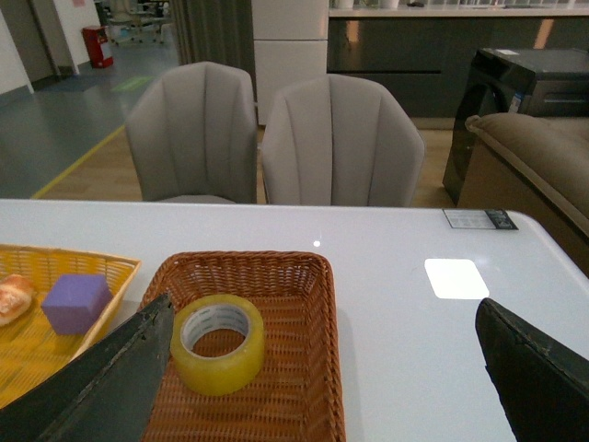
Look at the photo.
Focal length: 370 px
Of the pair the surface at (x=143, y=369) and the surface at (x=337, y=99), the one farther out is the surface at (x=337, y=99).
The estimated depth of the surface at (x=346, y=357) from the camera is 47.9 centimetres.
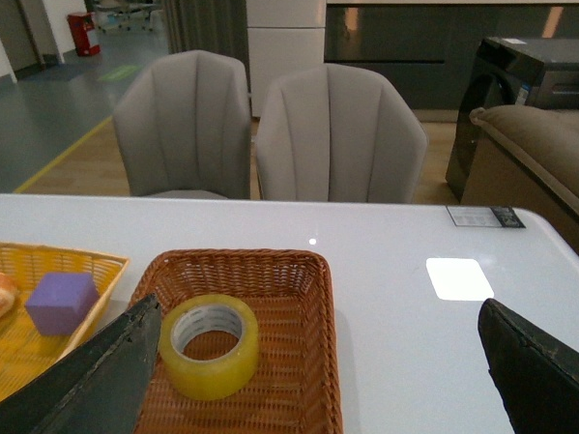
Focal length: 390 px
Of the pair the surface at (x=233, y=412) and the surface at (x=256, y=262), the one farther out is the surface at (x=256, y=262).
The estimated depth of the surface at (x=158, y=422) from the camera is 40.3 centimetres.
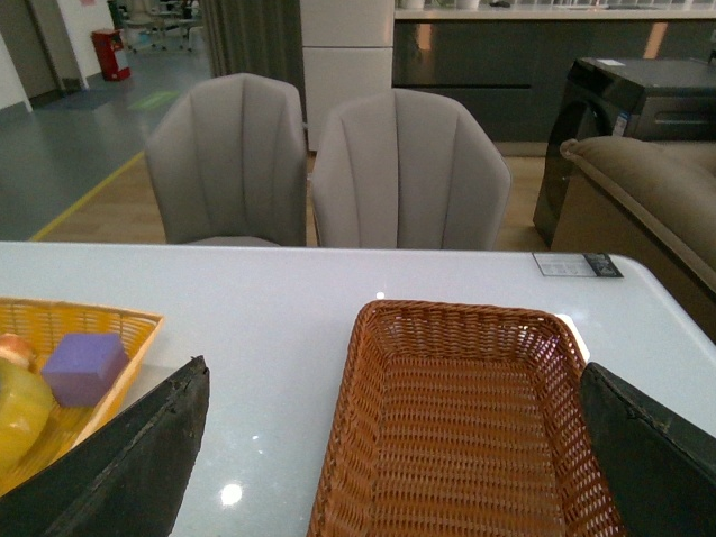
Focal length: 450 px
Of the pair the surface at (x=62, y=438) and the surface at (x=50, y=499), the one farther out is the surface at (x=62, y=438).
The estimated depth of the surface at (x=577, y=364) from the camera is 48.4 centimetres.
